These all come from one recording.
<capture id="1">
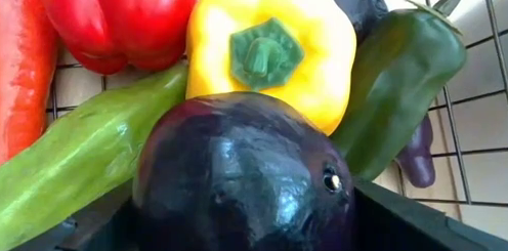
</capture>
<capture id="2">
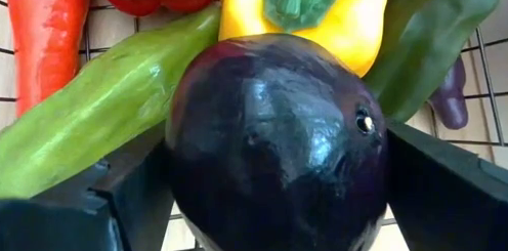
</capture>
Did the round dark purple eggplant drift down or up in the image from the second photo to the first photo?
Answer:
down
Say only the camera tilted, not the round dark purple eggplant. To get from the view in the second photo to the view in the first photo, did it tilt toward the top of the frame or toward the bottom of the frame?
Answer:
toward the top of the frame
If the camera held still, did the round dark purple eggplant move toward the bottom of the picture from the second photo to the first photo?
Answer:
yes
